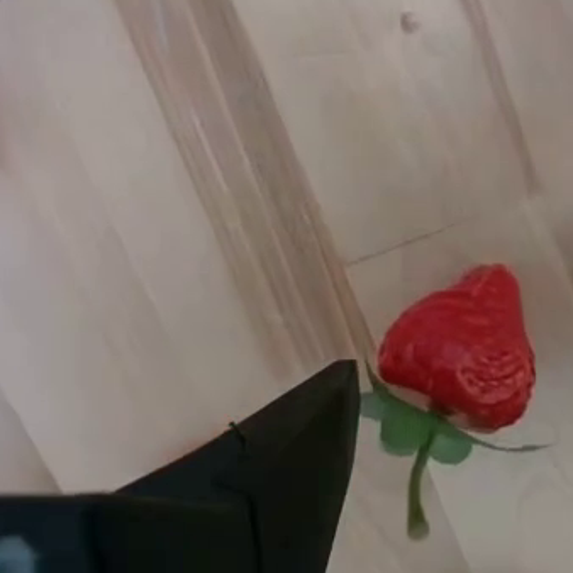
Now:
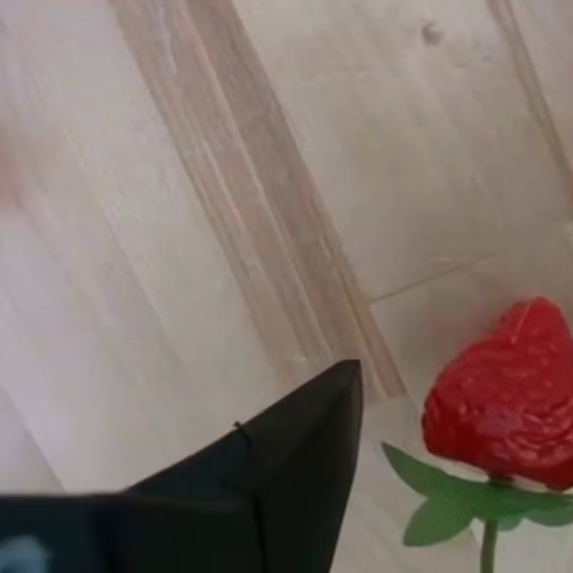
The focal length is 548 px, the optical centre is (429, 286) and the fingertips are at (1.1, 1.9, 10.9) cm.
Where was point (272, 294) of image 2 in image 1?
[251, 255]
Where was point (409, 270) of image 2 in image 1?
[381, 237]
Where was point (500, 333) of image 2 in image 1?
[462, 286]
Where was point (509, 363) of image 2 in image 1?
[467, 312]
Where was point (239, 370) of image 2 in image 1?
[217, 326]
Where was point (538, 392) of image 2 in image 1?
[489, 339]
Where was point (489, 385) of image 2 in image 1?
[447, 326]
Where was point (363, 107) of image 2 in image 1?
[345, 86]
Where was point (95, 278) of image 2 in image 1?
[77, 238]
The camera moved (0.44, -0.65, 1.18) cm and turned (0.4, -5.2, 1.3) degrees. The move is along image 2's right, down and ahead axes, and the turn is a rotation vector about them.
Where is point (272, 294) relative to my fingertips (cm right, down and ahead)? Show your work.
Match in image 1: (251, 255)
Lens distortion: small
With the camera's turn undone = (251, 255) rotated by (-0.4, 5.2, -1.3) degrees = (304, 263)
Parallax in x = 304 − 272 = 32 px
Pixels from centre = 304 − 429 = -125 px
Depth = (focal length × move right − pixels from centre × move ahead) / parallax = (548 × 0.44 − (-125) × 1.18) / 32 = (241.12 − (-147.5)) / 32 = 388.62 / 32 = 12.1 cm
Right of the camera = (x − centre x) × depth / focal length = (272 − 429) × 12.1 / 548 = -3.5 cm
Down from the camera = (y − centre y) × depth / focal length = (294 − 286) × 12.1 / 548 = 0.2 cm
From the fingertips = (right, down, depth) − fingertips = (-3.5, 0.2, 12.1) − (1.1, 1.9, 10.9) = (-4.6, -1.7, 1.2) cm
Is that point where the fingertips would close? no
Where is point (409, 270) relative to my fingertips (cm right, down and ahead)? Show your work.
Match in image 1: (381, 237)
Lens distortion: small
With the camera's turn undone = (381, 237) rotated by (-0.4, 5.2, -1.3) degrees = (430, 242)
Parallax in y = 242 − 270 = -28 px
Pixels from centre = 242 − 286 = -44 px
Depth = (focal length × move down − pixels from centre × move ahead) / parallax = (548 × (-0.65) − (-44) × 1.18) / (-28) = (-356.2 − (-51.92)) / (-28) = -304.28 / (-28) = 10.9 cm
Right of the camera = (x − centre x) × depth / focal length = (409 − 429) × 10.9 / 548 = -0.4 cm
Down from the camera = (y − centre y) × depth / focal length = (270 − 286) × 10.9 / 548 = -0.3 cm
From the fingertips = (right, down, depth) − fingertips = (-0.4, -0.3, 10.9) − (1.1, 1.9, 10.9) = (-1.5, -2.2, 0.0) cm
Is that point where the fingertips would close? no
